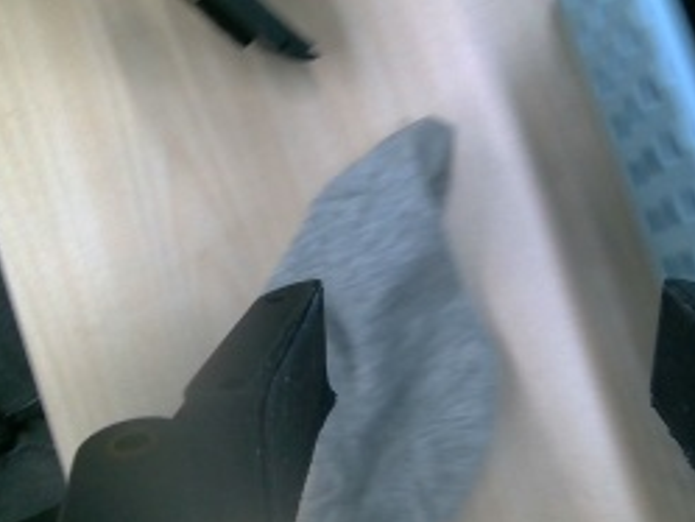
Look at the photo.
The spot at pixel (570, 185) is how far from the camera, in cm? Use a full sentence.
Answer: The camera's distance to the spot at pixel (570, 185) comes out to 19.6 cm.
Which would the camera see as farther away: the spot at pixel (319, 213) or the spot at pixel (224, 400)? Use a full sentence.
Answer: Seen from the camera, of the spot at pixel (319, 213) and the spot at pixel (224, 400) the further one is the spot at pixel (319, 213).
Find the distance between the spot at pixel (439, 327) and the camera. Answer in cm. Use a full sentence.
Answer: The spot at pixel (439, 327) appears at a camera distance of 20.1 cm.
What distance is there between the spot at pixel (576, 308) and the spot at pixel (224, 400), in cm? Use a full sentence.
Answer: As the crow flies, the spot at pixel (576, 308) to the spot at pixel (224, 400) is 15.1 cm.
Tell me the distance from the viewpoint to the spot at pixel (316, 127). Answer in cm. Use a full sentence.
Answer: From the look of it, the spot at pixel (316, 127) is 21.6 cm from the camera.
